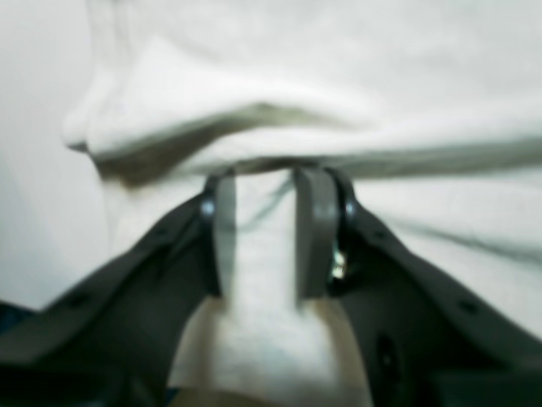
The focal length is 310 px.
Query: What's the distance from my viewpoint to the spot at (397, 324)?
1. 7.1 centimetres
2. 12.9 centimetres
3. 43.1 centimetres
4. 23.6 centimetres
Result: 1
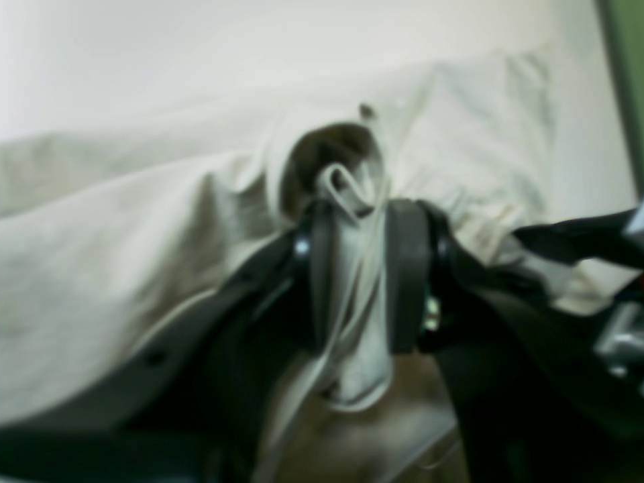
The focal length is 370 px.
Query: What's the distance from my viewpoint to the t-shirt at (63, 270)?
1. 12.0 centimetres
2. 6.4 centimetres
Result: 1
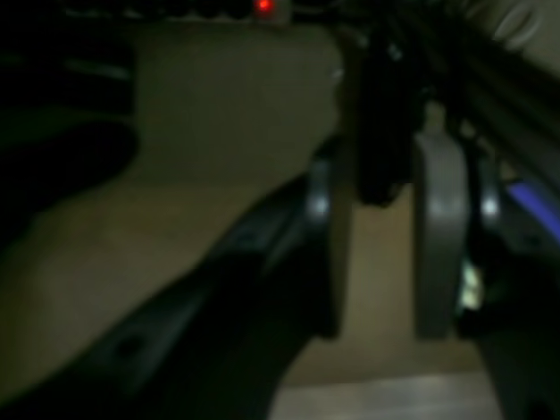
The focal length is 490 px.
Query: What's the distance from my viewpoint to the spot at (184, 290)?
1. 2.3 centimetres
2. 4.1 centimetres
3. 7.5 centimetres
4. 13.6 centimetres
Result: 3
